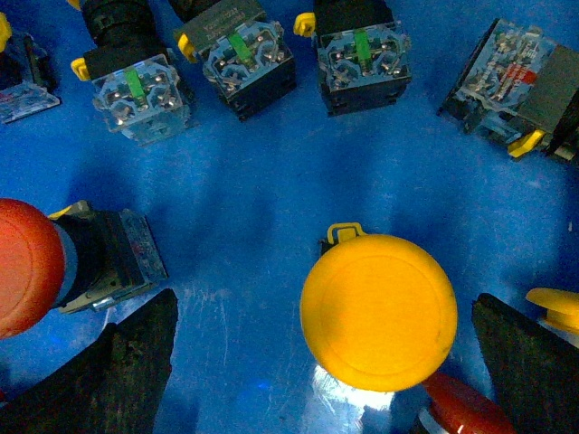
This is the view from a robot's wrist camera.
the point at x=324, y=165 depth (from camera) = 16.7 cm
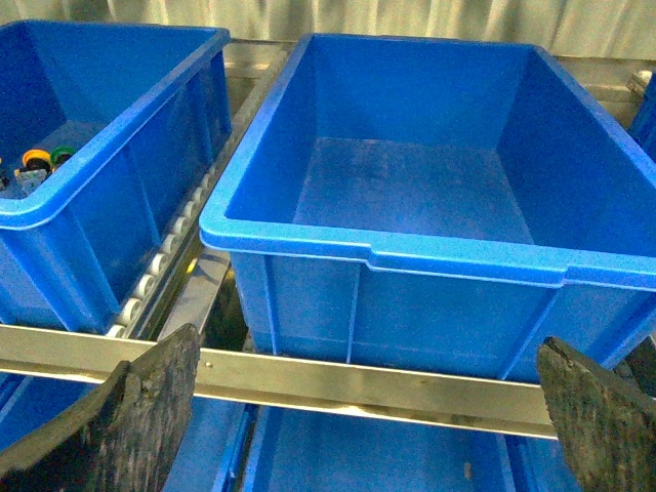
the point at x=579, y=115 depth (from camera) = 43.7 cm
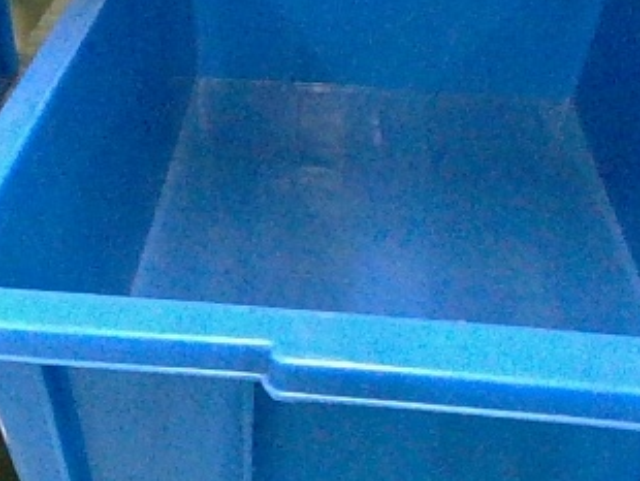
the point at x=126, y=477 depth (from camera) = 29.6 cm
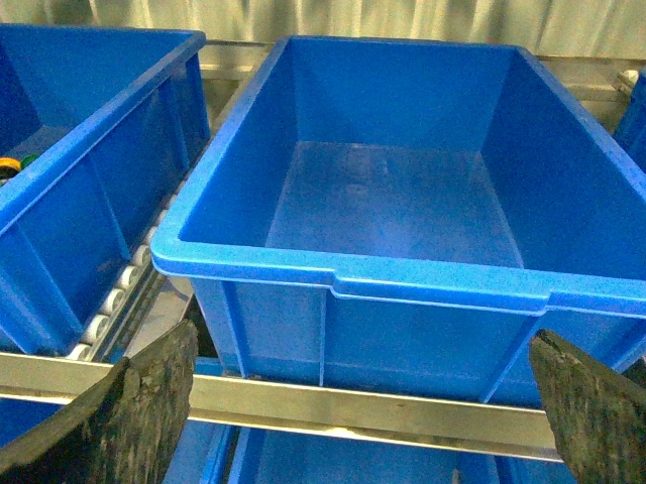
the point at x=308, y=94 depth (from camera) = 65.8 cm
